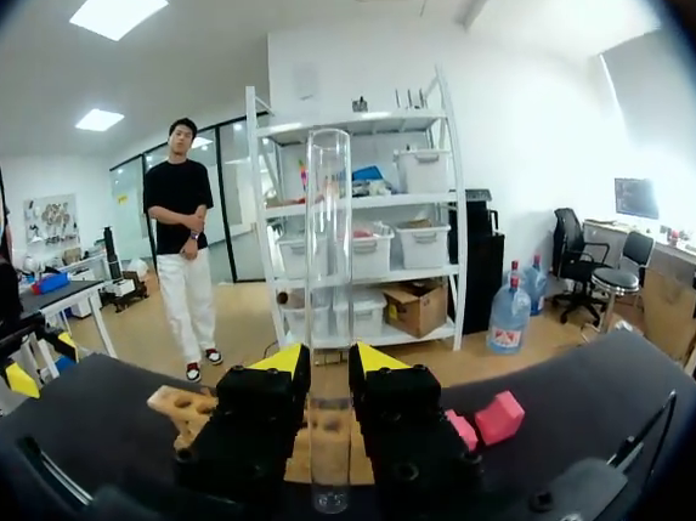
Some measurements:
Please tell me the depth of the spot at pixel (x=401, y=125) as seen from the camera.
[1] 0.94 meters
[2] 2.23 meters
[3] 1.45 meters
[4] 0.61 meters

[3] 1.45 meters

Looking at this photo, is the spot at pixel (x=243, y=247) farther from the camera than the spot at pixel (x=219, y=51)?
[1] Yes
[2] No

[1] Yes

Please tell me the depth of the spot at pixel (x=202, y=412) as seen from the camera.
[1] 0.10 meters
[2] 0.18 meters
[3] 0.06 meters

[2] 0.18 meters

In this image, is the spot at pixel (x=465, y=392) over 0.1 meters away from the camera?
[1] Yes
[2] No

[1] Yes

